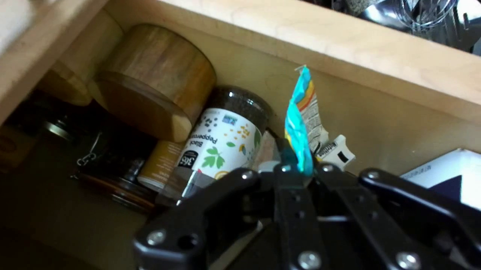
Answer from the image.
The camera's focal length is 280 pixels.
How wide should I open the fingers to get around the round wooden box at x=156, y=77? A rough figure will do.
9 centimetres
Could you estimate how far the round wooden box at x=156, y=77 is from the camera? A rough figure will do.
21 centimetres
